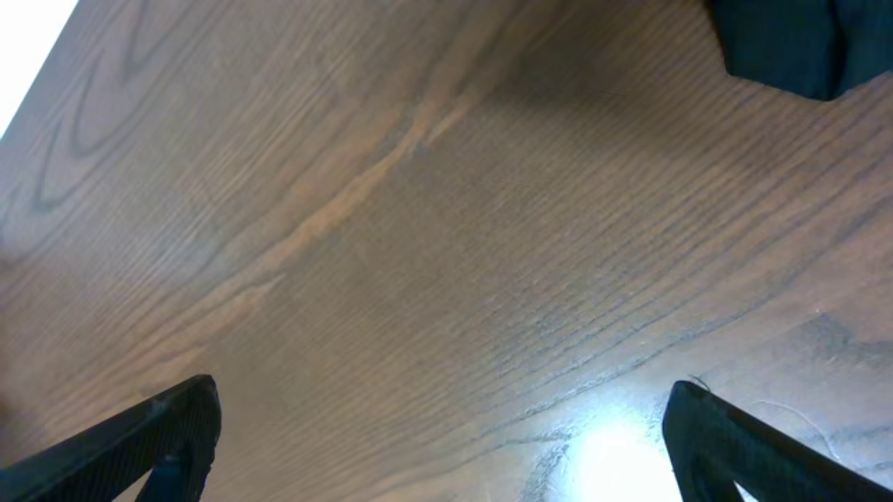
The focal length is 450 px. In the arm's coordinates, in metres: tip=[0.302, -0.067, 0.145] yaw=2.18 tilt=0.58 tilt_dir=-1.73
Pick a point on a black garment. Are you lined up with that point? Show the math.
Black garment: pixel (789, 43)
Where the gripper would land: (573, 306)
Gap right in the picture ≈ 0.087 m
Gap up in the picture ≈ 0.118 m
Picture right, in the arm's axes = (cos(yaw), sin(yaw)) = (cos(2.18), sin(2.18)) = (-0.572, 0.820)
Picture up, in the arm's axes = (-sin(yaw), cos(yaw)) = (-0.820, -0.572)
Move = gap right × picture right + gap up × picture up = 0.087 × (-0.572, 0.820) + 0.118 × (-0.820, -0.572) = (-0.147, 0.004) m
Target = tip + move = (0.302, -0.067) + (-0.147, 0.004) = (0.155, -0.063) m
Distance to move = √((-0.147)² + 0.004²) = 0.147 m
Lined up (within 0.02 m)? 0.147 ≥ 0.02, so no
